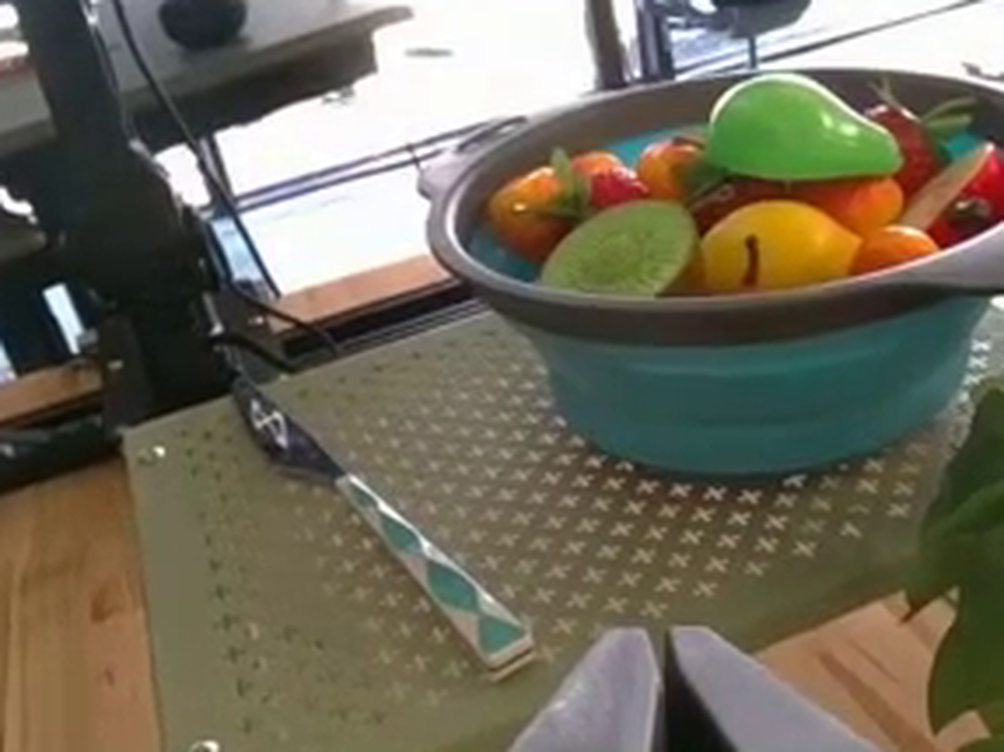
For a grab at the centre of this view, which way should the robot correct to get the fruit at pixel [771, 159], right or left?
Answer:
right
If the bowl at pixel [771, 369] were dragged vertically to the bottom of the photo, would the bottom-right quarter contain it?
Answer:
yes
